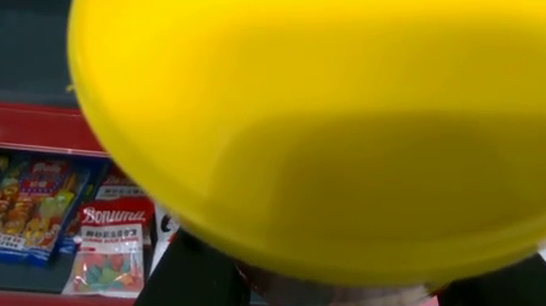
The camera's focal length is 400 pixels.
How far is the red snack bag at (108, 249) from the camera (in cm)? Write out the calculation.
Real span ≈ 15.9 cm
Opposite edges: (102, 294), (115, 200)
Span in pixels = √((115 − 102)² + (294 − 200)²) = 95 px
Depth = focal length × real span ÷ span in pixels = 400 × 15.9 ÷ 95 = 66.9 cm
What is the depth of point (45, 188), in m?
0.722
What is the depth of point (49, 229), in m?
0.681
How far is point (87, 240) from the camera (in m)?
0.678
